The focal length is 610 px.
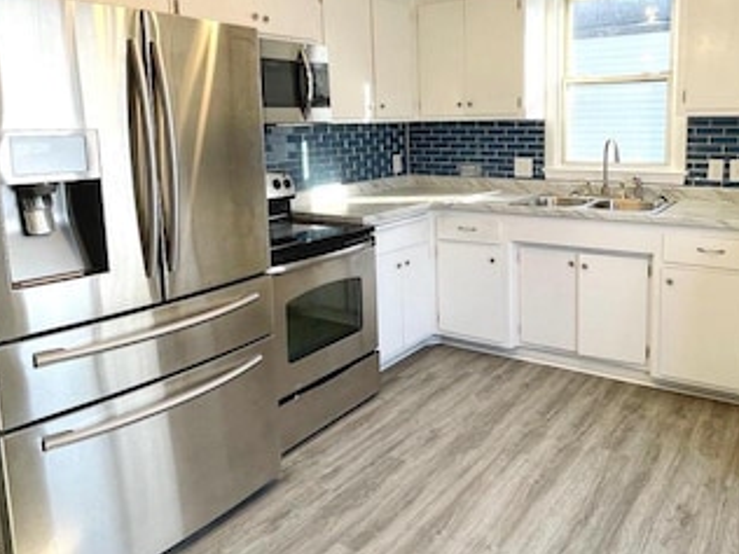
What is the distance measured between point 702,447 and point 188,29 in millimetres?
2595

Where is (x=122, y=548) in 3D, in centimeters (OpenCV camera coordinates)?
(-73, 81, 213)

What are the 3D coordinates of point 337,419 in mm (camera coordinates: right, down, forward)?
(-118, 653, 3073)

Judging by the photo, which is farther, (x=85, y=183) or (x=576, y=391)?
(x=576, y=391)

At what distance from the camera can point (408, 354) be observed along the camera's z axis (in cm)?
377

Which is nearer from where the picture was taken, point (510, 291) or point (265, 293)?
point (265, 293)

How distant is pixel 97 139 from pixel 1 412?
777 mm

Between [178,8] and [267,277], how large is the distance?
1262 millimetres

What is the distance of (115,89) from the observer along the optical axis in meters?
1.88

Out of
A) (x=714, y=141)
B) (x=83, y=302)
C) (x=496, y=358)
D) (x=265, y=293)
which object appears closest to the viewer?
(x=83, y=302)

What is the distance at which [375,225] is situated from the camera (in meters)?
3.19

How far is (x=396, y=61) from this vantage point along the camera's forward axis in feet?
12.5

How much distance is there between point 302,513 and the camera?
7.99 ft

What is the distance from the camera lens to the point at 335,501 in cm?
248

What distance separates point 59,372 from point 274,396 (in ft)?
2.76

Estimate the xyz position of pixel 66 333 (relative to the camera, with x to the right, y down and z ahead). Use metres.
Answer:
(-0.83, 0.14, 1.91)

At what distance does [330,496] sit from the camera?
2.51m

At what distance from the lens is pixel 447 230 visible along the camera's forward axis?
3625mm

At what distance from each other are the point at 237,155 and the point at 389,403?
1558 millimetres

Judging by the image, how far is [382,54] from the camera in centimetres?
371

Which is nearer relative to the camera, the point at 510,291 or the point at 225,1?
the point at 225,1

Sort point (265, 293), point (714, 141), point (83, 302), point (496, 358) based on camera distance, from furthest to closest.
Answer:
point (496, 358) → point (714, 141) → point (265, 293) → point (83, 302)

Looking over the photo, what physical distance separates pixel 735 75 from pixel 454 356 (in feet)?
7.19
